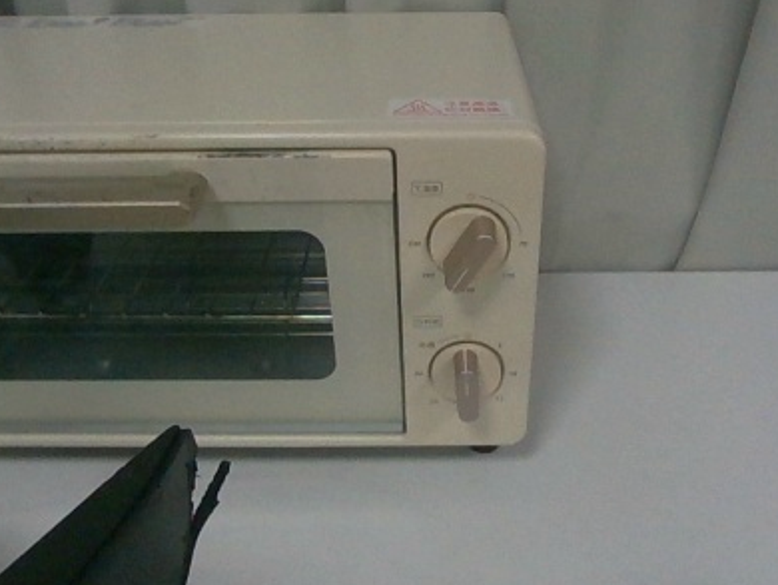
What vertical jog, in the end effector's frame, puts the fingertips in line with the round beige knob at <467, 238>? down by 0.099 m
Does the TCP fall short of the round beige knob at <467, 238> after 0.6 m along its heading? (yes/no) no
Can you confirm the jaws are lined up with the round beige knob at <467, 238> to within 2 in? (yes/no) no
